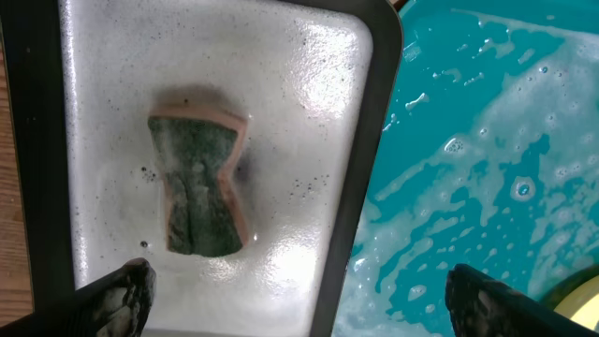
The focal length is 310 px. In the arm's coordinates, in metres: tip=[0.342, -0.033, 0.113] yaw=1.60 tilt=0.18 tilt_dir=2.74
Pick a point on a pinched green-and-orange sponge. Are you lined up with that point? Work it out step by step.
Pinched green-and-orange sponge: pixel (199, 183)
Where the gripper would land: (287, 172)
Error right in the picture ≈ -0.052 m
Error up in the picture ≈ 0.002 m
Picture right, in the arm's axes = (cos(yaw), sin(yaw)) = (cos(1.60), sin(1.60)) = (-0.029, 1.000)
Picture up, in the arm's axes = (-sin(yaw), cos(yaw)) = (-1.000, -0.029)
Move = error right * picture right + error up * picture up = -0.052 * (-0.029, 1.000) + 0.002 * (-1.000, -0.029) = (0.000, -0.052) m
Target = tip + move = (0.342, -0.033) + (0.000, -0.052) = (0.342, -0.085) m
Length of the move = sqrt(0.000^2 + (-0.052)^2) = 0.052 m
Lined up (within 0.02 m)? 0.052 >= 0.02, so no
